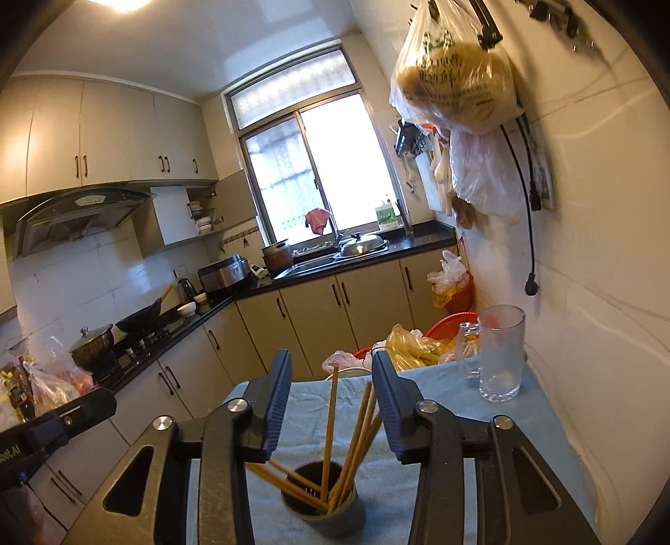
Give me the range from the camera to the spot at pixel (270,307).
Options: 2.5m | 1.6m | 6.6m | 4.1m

1.6m

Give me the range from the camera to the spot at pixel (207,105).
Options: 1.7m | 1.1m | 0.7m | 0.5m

1.7m

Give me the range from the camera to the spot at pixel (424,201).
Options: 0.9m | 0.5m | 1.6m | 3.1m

1.6m

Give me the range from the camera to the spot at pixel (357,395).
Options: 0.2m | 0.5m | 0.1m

0.5m

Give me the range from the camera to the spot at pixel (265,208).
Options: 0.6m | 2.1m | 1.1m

2.1m

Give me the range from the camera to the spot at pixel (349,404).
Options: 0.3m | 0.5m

0.5m

